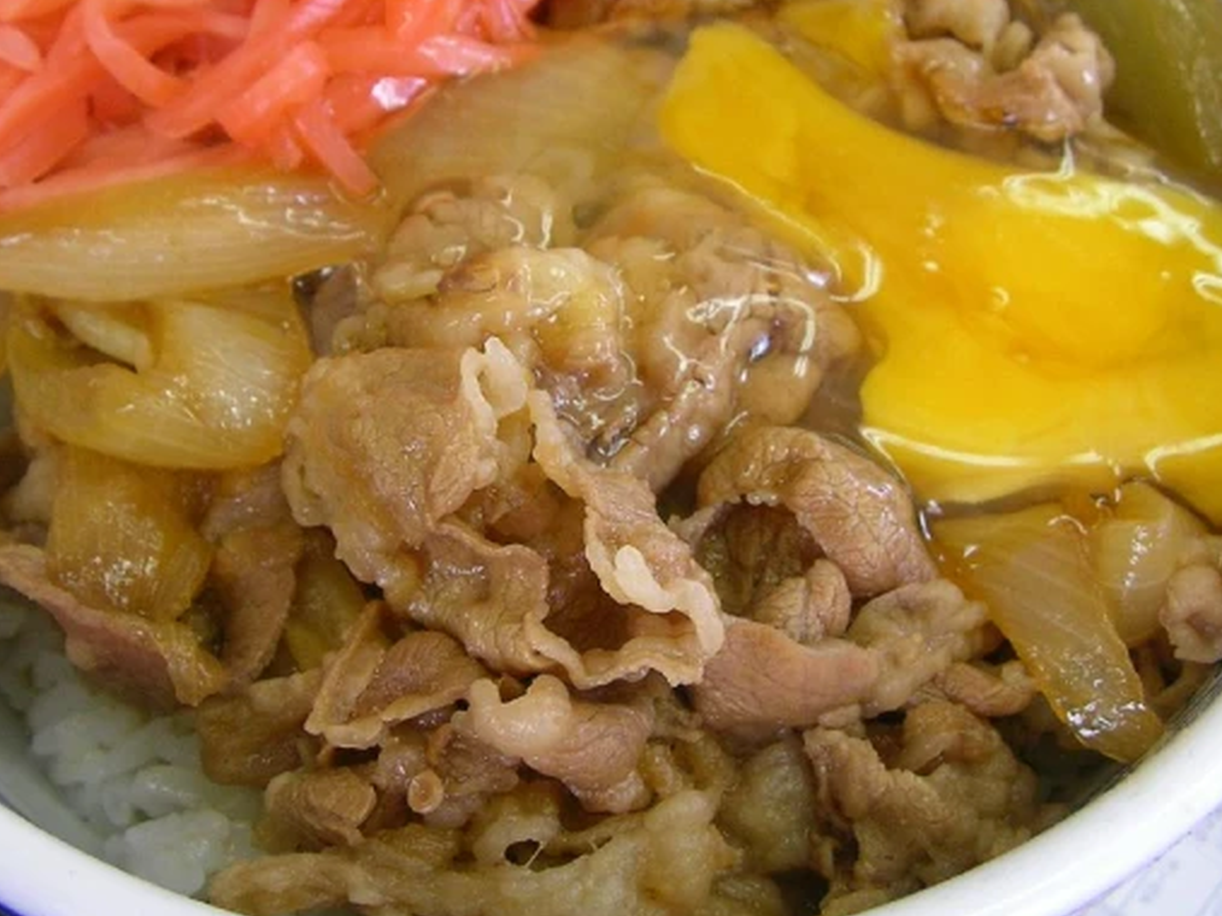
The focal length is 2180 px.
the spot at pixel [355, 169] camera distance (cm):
20.0
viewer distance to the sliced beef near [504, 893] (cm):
16.5
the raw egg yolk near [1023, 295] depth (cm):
18.9
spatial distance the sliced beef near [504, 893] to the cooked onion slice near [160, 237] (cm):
6.6
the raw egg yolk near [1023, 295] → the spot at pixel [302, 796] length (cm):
7.4
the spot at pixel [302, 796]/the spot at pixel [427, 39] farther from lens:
spot at pixel [427, 39]
